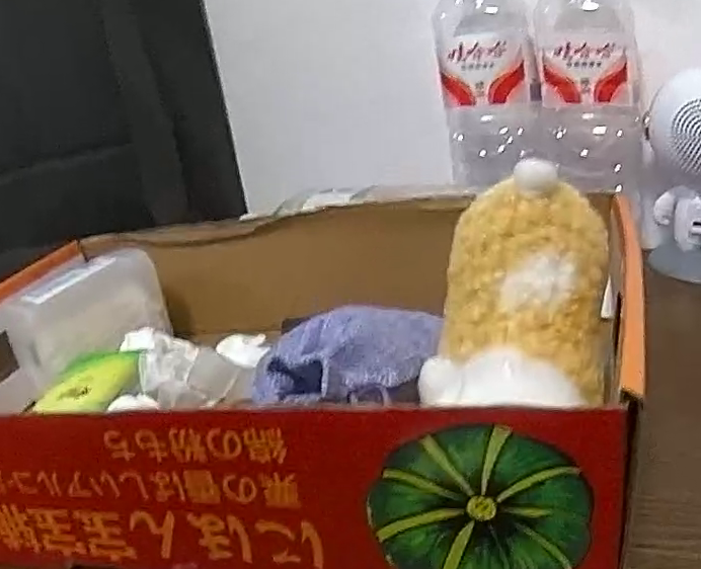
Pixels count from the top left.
Prompt: Depth of the spot at (344, 485) from the viewer? Report lengths in mm. Use a full sentence.
Response: The depth of the spot at (344, 485) is 191 millimetres.

Prompt: Relative to the camera, is the spot at (653, 279) nearer than the spot at (301, 488)? Answer yes or no.
Response: no

Prompt: How far into the scene is the spot at (315, 280), counting from the camera? Report lengths in mm. Use a full sentence.
Response: The spot at (315, 280) is at a depth of 429 millimetres.

